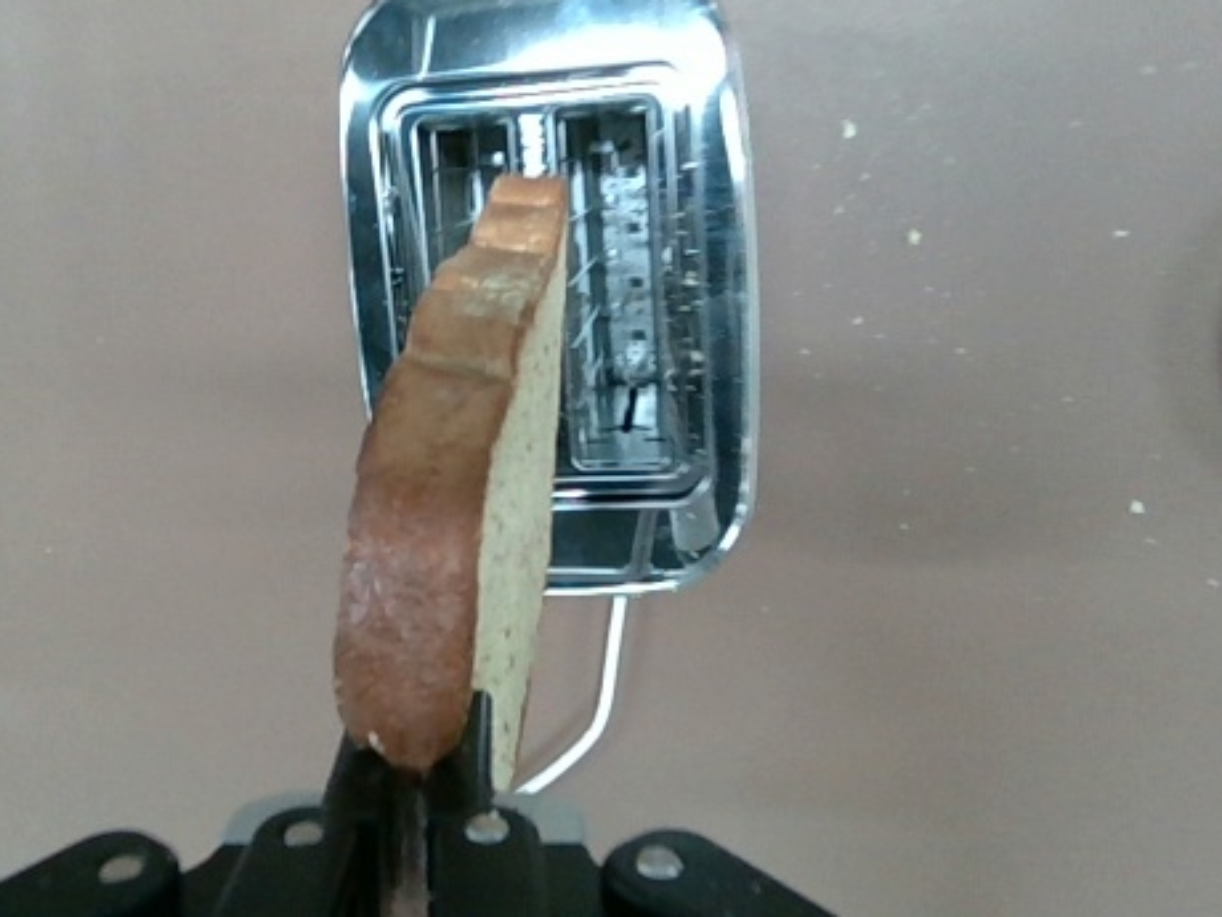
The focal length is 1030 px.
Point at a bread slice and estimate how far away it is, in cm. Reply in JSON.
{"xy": [458, 482], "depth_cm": 12.5}
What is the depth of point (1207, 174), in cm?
50.5
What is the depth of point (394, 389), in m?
0.133
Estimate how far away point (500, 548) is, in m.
0.136
